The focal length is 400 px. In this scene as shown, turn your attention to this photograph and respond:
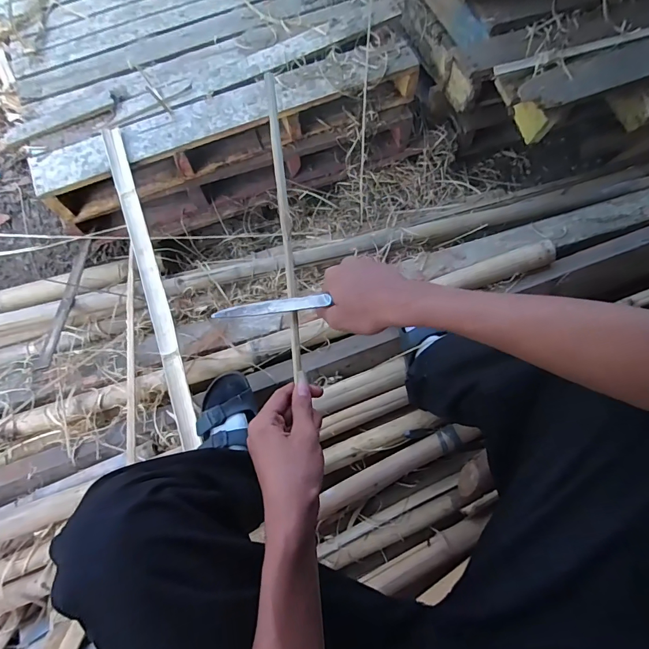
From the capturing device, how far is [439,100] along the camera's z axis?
1137 millimetres

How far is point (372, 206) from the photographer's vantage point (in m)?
1.160

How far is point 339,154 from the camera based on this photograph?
1151 mm

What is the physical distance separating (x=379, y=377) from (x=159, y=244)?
0.753 meters

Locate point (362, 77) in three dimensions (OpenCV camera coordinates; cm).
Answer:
(9.5, -61.2, 99.0)

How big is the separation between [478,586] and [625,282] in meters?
0.741

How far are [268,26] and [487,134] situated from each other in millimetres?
755

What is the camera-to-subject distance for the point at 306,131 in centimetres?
108.0

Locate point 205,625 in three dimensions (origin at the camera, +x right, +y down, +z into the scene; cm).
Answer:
(-9.5, 24.1, 32.0)

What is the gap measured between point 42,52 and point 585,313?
1429mm

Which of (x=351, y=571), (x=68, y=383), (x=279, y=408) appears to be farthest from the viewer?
(x=68, y=383)

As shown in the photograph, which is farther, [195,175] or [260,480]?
[195,175]

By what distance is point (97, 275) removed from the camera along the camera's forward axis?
3.683 ft

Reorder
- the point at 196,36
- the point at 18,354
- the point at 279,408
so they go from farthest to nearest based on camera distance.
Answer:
the point at 196,36 > the point at 18,354 > the point at 279,408

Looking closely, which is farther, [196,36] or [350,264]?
[196,36]

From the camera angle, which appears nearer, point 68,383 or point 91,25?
point 68,383

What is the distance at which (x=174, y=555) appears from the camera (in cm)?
31.1

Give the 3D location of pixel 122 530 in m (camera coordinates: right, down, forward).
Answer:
(-0.148, 0.151, 0.293)

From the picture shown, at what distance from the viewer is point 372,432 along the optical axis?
0.797 meters

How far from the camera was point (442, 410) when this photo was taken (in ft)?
2.222

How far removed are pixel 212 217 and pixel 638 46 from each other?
1090 millimetres

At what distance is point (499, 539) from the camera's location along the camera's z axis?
1.304ft

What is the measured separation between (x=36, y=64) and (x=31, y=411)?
91.5cm
